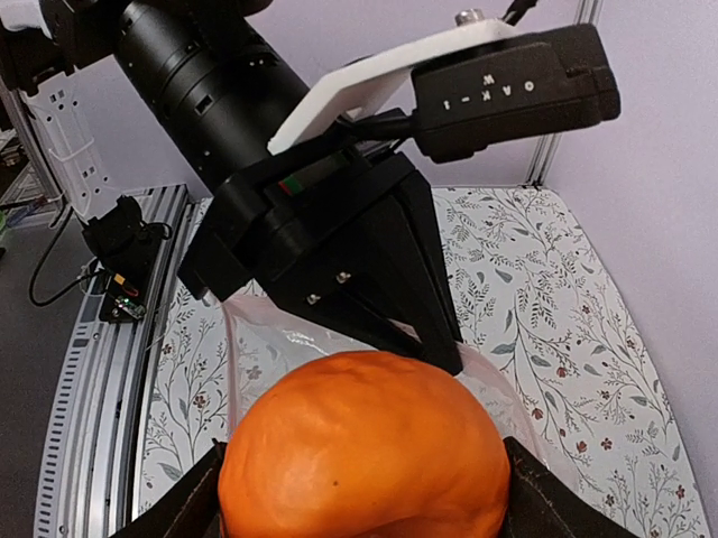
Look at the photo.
How far is point column 504, row 480 from where the picture was taken, in mm?
Answer: Close to 75 mm.
how about point column 136, row 226, is it farther than 200 mm from the camera
Answer: Yep
For this image, determine the depth of point column 265, row 178. Answer in mm.
Answer: About 97 mm.
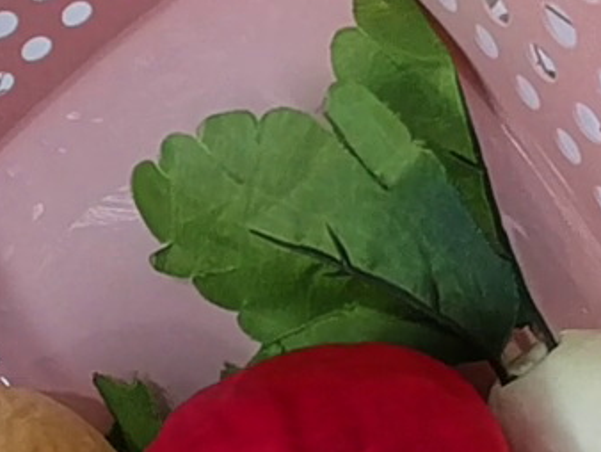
How far is point column 562, row 287 from where the picture was taken, in mm?
Answer: Close to 134 mm.
how about point column 351, row 57, is it farther than 80 mm from the camera
Answer: Yep
For this image, determine the depth of point column 223, row 415. Answer in mm.
Answer: About 83 mm.
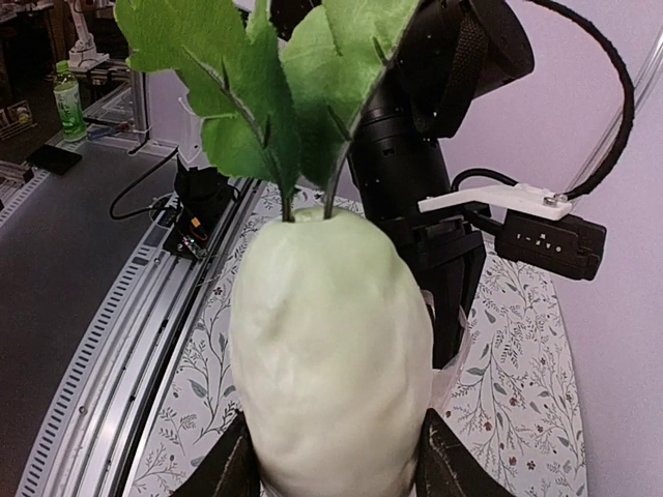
How far is point column 177, row 292 from where the picture was taken, in mm?
Answer: Close to 518 mm.
how about point column 135, row 451, is it farther than 150 mm from the camera
Answer: Yep
For this image, determine the depth of point column 193, row 27. Answer in mm.
Answer: About 61 mm.
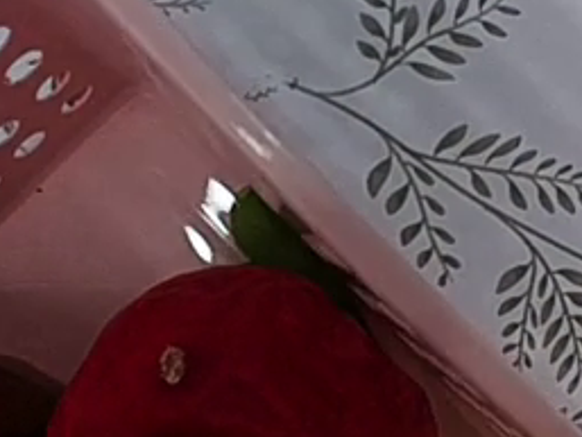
How far is point column 62, row 159 from where the picture was taken, in mm?
Answer: Close to 184 mm.
how about point column 567, row 170, is it farther than 100 mm from the camera
Answer: Yep
For this image, determine the depth of point column 112, row 139. Answer in mm.
Answer: About 185 mm.
